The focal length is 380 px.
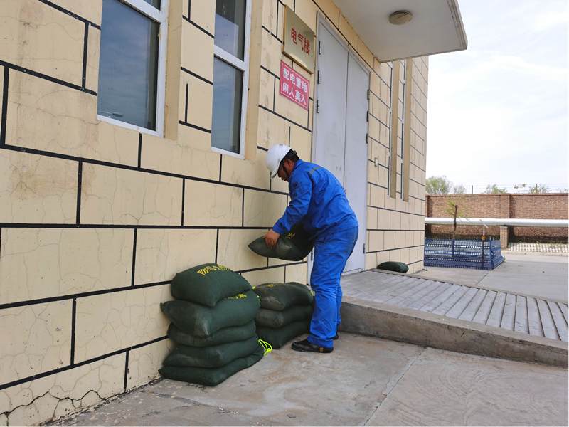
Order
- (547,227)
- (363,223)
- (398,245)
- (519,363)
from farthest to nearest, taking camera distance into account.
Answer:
(547,227), (398,245), (363,223), (519,363)

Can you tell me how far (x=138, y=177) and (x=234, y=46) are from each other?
1836 millimetres

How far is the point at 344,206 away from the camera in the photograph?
3533 mm

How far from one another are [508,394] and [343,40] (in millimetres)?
4982

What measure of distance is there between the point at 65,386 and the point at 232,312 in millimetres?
1032

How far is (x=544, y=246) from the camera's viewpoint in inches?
955

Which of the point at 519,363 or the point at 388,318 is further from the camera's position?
the point at 388,318

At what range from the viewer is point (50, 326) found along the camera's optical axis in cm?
194

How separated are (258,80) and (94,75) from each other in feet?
5.89

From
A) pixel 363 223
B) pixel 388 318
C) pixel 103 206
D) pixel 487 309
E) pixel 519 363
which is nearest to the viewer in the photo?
pixel 103 206

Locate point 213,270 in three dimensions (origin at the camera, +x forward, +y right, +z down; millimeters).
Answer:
(2766, -523, 419)

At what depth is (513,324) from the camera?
3.88m

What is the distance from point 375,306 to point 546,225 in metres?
26.1

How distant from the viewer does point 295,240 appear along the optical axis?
3.60 metres

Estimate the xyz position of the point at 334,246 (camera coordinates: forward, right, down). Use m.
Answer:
(3.43, 0.45, 0.30)

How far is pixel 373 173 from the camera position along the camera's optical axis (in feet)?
22.9

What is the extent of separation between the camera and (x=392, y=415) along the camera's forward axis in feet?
7.12

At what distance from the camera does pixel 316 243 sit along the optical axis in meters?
3.55

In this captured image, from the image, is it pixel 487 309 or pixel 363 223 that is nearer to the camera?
pixel 487 309

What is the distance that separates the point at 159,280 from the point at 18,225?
97cm

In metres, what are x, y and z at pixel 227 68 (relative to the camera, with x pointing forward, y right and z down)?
(3.46, -0.52, -1.32)

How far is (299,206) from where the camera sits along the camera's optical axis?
10.8 ft
